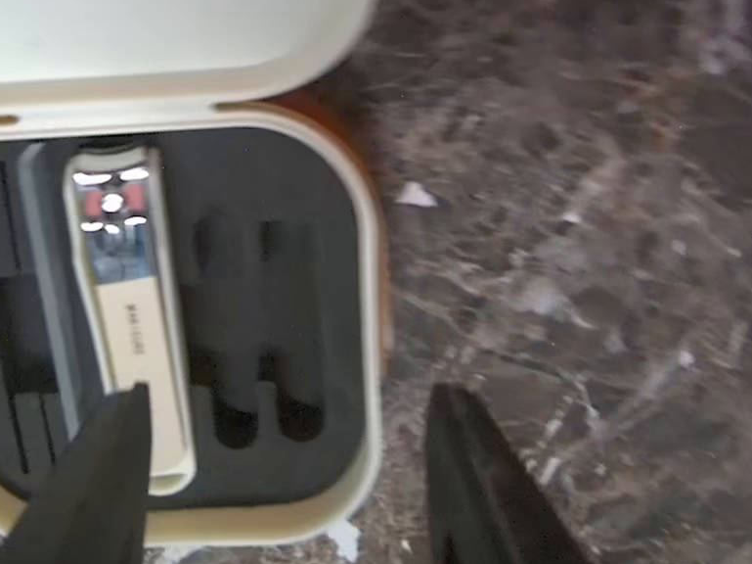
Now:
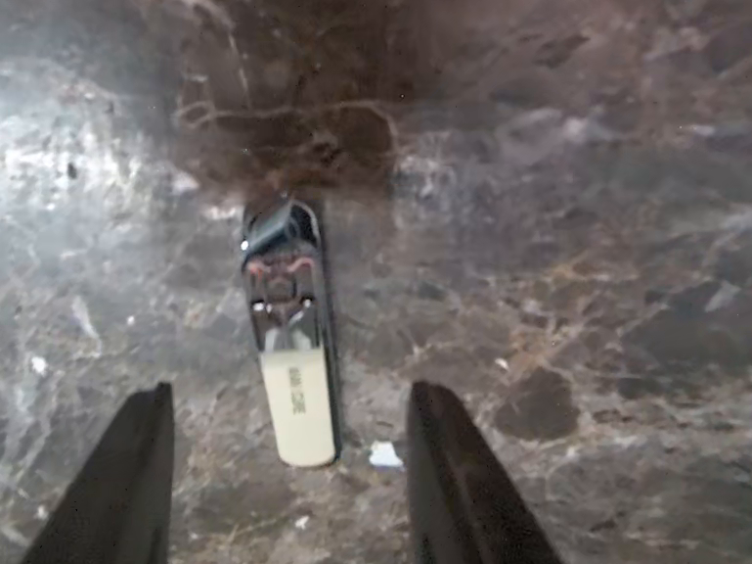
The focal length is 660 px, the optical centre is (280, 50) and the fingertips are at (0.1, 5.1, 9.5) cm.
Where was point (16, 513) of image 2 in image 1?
[583, 464]
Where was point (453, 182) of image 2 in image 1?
out of view
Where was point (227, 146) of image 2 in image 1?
out of view
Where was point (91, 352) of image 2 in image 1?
[724, 363]
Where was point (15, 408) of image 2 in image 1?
[648, 384]
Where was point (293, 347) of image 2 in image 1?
out of view
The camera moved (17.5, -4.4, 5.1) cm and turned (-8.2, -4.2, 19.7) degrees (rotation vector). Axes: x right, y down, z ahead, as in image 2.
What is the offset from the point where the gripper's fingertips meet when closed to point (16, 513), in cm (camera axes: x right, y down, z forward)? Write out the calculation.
Same point in image 1: (583, 464)
Lens distortion: small
Without the rotation = (583, 464) rotated by (8.2, 4.2, -19.7) degrees = (726, 231)
Parallax in x = 726 - 16 = 710 px
Pixels from centre = 726 - 280 = 446 px
Depth = (focal length × move right - pixels from centre × move ahead) / parallax = (660 × 17.5 - 446 × 5.1) / 710 = (11550 - 2274.6) / 710 = 9275.4 / 710 = 13.1 cm
Right of the camera ≈ -5.3 cm
Down from the camera ≈ 8.6 cm
Offset = (right, down, depth) - fingertips = (-5.3, 8.6, 13.1) - (0.1, 5.1, 9.5) = (-5.4, 3.5, 3.6) cm
Would the fingertips close on that exact spot? no
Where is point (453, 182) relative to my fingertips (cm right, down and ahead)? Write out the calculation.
Same point in image 1: out of view, so can't triangulate
Estimated depth ≈ 10.5 cm
Right of the camera = (x - centre x) × depth / focal length = (453 - 280) × 10.5 / 660 = 2.8 cm
Down from the camera = (y - centre y) × depth / focal length = (182 - 50) × 10.5 / 660 = 2.1 cm
Offset = (right, down, depth) - fingertips = (2.8, 2.1, 10.5) - (0.1, 5.1, 9.5) = (2.7, -3.0, 1.0) cm
Would the fingertips close on that exact spot? no
